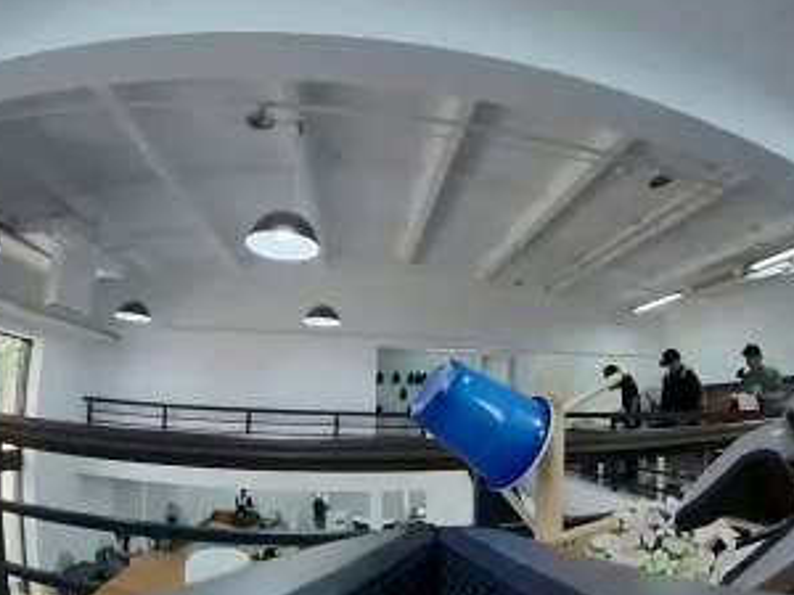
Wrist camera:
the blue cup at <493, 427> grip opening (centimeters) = 5
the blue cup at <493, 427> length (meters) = 0.09
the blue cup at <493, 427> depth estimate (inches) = 9
